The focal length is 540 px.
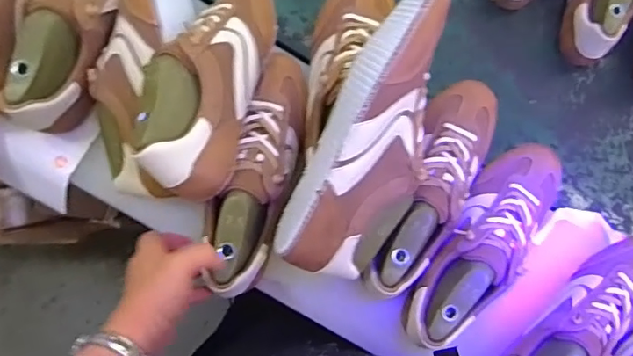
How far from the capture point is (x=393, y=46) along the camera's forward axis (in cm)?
43.5

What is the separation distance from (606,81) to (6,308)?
143.6cm

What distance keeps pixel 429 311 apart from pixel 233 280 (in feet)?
0.627

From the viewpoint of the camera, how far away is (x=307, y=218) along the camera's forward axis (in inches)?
18.06

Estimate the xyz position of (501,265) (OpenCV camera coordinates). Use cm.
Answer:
(18.3, 8.7, 50.7)

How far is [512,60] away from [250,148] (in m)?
0.370

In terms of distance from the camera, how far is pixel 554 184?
1.847ft

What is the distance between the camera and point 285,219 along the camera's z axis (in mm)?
505

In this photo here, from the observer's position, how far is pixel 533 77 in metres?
0.677

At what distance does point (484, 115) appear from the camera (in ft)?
1.865

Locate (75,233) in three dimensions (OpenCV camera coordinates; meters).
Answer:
(-0.482, 0.117, 1.191)

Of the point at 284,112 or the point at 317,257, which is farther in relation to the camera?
the point at 284,112

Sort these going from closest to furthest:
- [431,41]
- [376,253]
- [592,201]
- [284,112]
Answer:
[431,41], [376,253], [284,112], [592,201]

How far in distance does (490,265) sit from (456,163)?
0.359 feet

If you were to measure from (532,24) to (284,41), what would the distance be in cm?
32.0

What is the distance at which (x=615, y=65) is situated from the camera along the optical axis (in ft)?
2.209

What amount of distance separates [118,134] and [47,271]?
0.957 metres

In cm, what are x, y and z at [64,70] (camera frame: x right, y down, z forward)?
(-23.6, -10.1, 56.9)

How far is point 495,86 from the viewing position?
68.6 cm

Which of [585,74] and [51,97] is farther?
[585,74]

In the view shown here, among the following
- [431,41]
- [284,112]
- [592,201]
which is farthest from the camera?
[592,201]

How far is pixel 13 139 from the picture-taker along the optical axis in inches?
24.37
